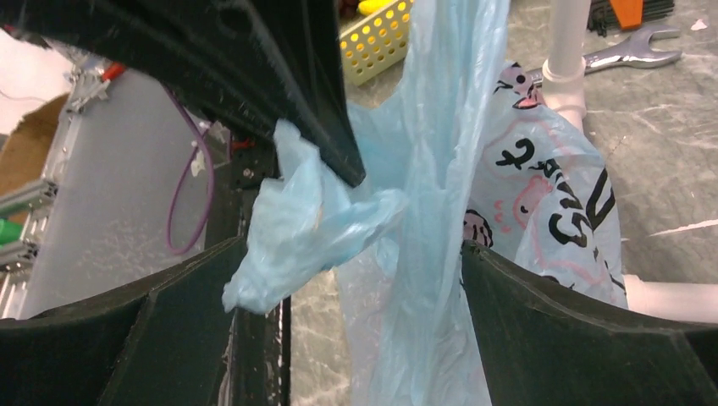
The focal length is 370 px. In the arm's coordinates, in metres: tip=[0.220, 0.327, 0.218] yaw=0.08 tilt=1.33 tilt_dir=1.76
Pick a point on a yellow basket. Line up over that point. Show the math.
Yellow basket: at (375, 41)
Spot straight below the gripper: (452, 316)
Offset right in the image: about -0.048 m
Offset up in the image: about 0.295 m
Image right, in the arm's axes = (cos(yaw), sin(yaw)) = (cos(0.08), sin(0.08)) = (0.997, 0.080)
Image up, in the arm's axes = (-sin(yaw), cos(yaw)) = (-0.080, 0.997)
Move = offset right * image right + offset up * image up = -0.048 * (0.997, 0.080) + 0.295 * (-0.080, 0.997) = (-0.071, 0.290) m
New position = tip + move = (0.220, 0.327) + (-0.071, 0.290) = (0.149, 0.617) m
Distance to move = sqrt((-0.071)^2 + 0.290^2) = 0.299 m
Lined up to begin with (within 0.02 m)? 0.299 >= 0.02, so no
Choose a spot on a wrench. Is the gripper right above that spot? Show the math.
Wrench: at (632, 54)
Spot straight below the gripper: (452, 316)
Offset right in the image: about 0.190 m
Offset up in the image: about 0.221 m
Image right, in the arm's axes = (cos(yaw), sin(yaw)) = (cos(0.08), sin(0.08)) = (0.997, 0.080)
Image up, in the arm's axes = (-sin(yaw), cos(yaw)) = (-0.080, 0.997)
Move = offset right * image right + offset up * image up = 0.190 * (0.997, 0.080) + 0.221 * (-0.080, 0.997) = (0.172, 0.236) m
New position = tip + move = (0.220, 0.327) + (0.172, 0.236) = (0.392, 0.563) m
Distance to move = sqrt(0.172^2 + 0.236^2) = 0.292 m
Lined up (within 0.02 m)? 0.292 >= 0.02, so no
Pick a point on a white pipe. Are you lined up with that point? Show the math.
White pipe: at (564, 65)
Spot straight below the gripper: (452, 316)
Offset right in the image: about 0.123 m
Offset up in the image: about 0.184 m
Image right, in the arm's axes = (cos(yaw), sin(yaw)) = (cos(0.08), sin(0.08)) = (0.997, 0.080)
Image up, in the arm's axes = (-sin(yaw), cos(yaw)) = (-0.080, 0.997)
Move = offset right * image right + offset up * image up = 0.123 * (0.997, 0.080) + 0.184 * (-0.080, 0.997) = (0.108, 0.193) m
New position = tip + move = (0.220, 0.327) + (0.108, 0.193) = (0.328, 0.520) m
Distance to move = sqrt(0.108^2 + 0.193^2) = 0.221 m
Lined up (within 0.02 m)? 0.221 >= 0.02, so no
